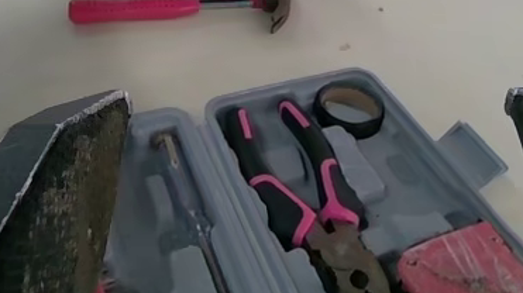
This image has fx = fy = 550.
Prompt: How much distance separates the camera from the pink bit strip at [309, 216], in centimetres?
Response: 27 centimetres

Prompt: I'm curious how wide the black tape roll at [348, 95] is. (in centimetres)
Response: 4 centimetres

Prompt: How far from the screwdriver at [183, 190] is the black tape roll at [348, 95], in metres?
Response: 0.12 metres

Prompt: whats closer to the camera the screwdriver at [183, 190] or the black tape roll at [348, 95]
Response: the screwdriver

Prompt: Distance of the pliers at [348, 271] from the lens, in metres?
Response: 0.25 metres

